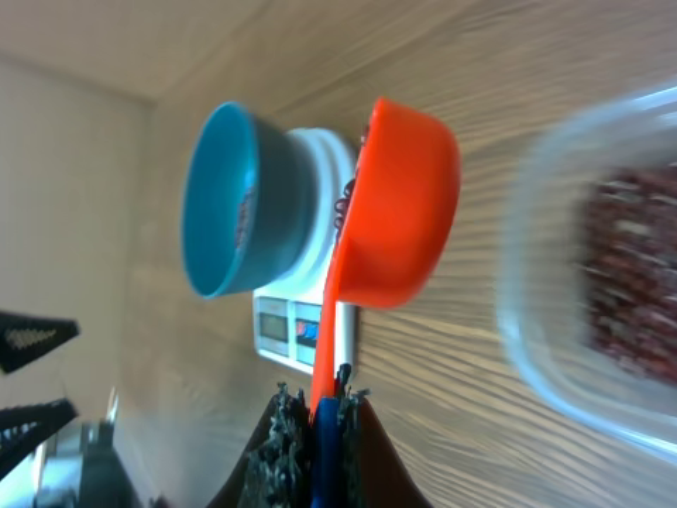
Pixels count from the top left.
Distance of the point at (x=147, y=477) from the lens? Approximately 80.5 centimetres.
Depth of the point at (x=81, y=93) minus depth of the point at (x=461, y=68)? Approximately 65.3 centimetres.
Could you check which is nearer to the camera, the point at (x=17, y=450) or the point at (x=102, y=78)? The point at (x=17, y=450).
In three-dimensional space, how far apart are the point at (x=147, y=477) and the point at (x=649, y=456)? Approximately 82.7 centimetres.
Which is closer to where the photo was taken from, the point at (x=525, y=69) or the point at (x=649, y=456)? The point at (x=649, y=456).
Please give distance of the point at (x=81, y=93) from the point at (x=17, y=450). Approximately 87.1 centimetres.
